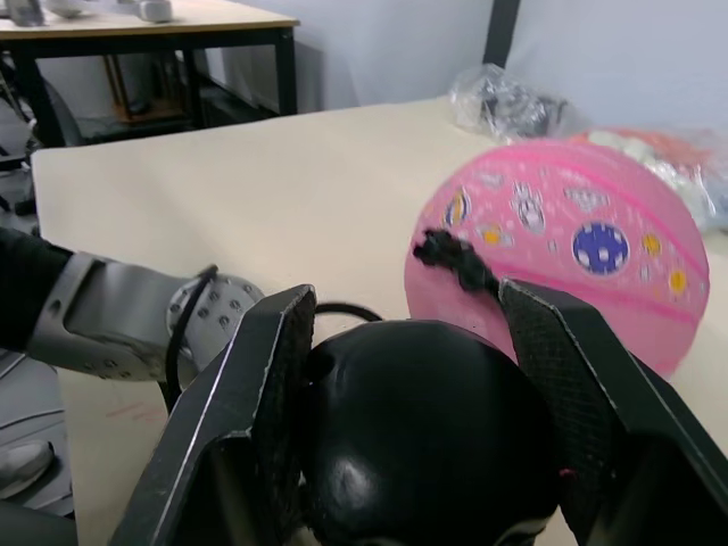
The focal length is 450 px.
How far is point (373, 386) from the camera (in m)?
0.071
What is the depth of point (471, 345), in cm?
8.2
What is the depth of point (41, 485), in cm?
91.8
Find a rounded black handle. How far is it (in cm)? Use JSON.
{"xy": [422, 437], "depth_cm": 6.5}
